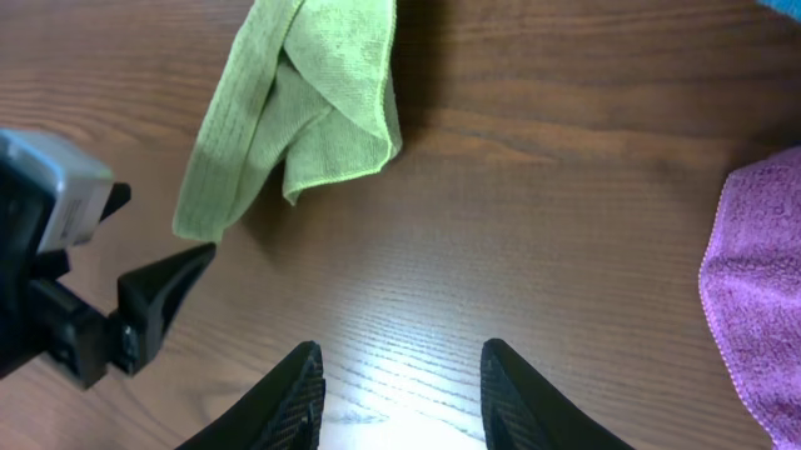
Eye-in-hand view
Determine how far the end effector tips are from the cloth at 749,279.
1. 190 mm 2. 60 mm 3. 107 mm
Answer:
1. 190 mm
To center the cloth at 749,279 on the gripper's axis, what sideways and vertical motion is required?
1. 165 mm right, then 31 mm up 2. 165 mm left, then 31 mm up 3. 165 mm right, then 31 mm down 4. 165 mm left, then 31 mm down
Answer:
3. 165 mm right, then 31 mm down
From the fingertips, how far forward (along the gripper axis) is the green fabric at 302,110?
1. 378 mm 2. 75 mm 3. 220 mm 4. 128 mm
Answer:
3. 220 mm
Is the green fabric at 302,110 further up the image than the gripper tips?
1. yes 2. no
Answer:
1. yes
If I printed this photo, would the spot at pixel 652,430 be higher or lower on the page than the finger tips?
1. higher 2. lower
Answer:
2. lower
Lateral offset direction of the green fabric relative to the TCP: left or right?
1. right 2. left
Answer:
2. left
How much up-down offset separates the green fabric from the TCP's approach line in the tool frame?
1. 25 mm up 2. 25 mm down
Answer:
1. 25 mm up
